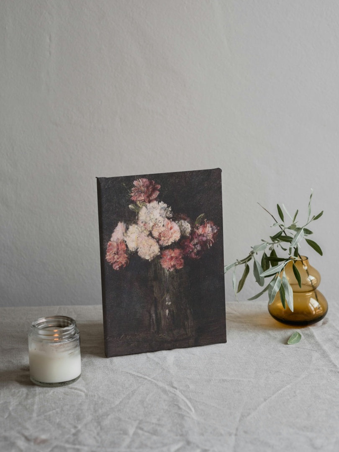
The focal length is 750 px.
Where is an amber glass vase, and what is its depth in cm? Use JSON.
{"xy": [301, 296], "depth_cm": 116.2}
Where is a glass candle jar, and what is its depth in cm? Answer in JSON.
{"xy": [55, 351], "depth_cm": 98.6}
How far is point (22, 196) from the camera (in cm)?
133.1
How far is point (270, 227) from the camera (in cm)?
135.1
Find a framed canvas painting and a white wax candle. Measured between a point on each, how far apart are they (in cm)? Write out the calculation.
Framed canvas painting: pixel (162, 260), depth ≈ 107.4 cm
White wax candle: pixel (54, 362), depth ≈ 99.1 cm
Difference in the image plane ≈ 19.3 cm
Depth difference = 107.4 - 99.1 = 8.3 cm
Straight-line distance = √(difference in the image plane² + depth difference²) = √(19.3² + 8.3²) = 21.0 cm
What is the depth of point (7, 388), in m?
0.990
